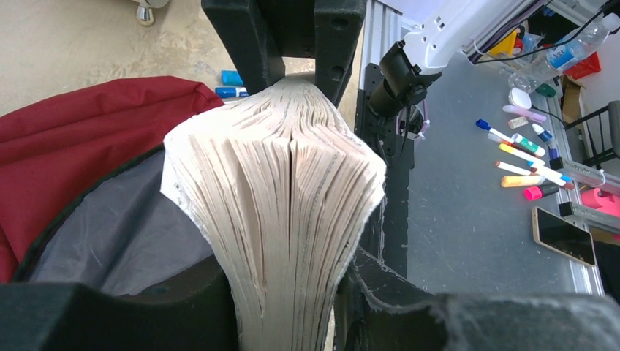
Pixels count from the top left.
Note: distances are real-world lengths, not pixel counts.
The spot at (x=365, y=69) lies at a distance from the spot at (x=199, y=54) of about 0.32 m.
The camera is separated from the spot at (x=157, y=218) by 0.36 m.
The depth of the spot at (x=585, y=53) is 0.67 m.
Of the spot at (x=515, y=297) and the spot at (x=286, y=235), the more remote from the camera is the spot at (x=286, y=235).
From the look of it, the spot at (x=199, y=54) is 0.52 m from the camera.
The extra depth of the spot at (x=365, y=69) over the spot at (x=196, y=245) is 0.26 m.
